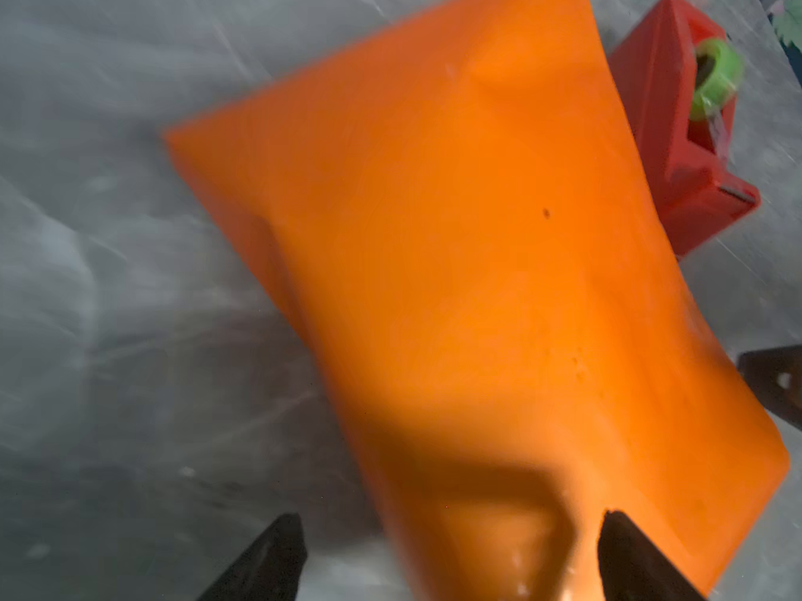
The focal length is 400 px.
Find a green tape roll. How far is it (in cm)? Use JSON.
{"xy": [718, 60], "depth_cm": 24.8}
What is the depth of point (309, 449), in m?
0.157
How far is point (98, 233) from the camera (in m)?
0.150
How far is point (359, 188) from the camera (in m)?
0.109
